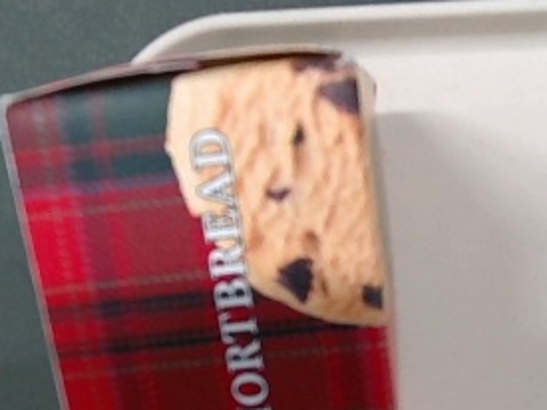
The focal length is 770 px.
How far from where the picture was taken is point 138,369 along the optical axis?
10.0cm

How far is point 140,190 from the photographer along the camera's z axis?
0.320 feet

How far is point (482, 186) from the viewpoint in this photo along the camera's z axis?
0.602ft

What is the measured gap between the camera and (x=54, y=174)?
97mm

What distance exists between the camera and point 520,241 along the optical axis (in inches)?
7.15

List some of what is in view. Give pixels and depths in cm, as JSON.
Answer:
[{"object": "box", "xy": [239, 407], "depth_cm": 9.9}]

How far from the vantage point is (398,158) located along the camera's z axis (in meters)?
0.19

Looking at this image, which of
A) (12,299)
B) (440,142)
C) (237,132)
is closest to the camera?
(237,132)

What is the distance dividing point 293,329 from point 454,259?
0.10 m

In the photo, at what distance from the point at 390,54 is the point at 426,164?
0.090ft

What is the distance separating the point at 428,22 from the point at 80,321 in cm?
11.9

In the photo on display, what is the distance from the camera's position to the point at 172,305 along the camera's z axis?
0.325ft

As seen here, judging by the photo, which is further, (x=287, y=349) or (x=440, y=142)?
(x=440, y=142)

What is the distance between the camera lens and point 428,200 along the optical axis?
18.6 centimetres

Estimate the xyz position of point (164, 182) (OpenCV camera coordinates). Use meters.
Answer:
(-0.013, -0.003, 0.097)

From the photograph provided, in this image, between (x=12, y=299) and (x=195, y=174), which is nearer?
(x=195, y=174)

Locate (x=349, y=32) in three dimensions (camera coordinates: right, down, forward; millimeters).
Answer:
(18, -40, 187)

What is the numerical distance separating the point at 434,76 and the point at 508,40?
1.9cm
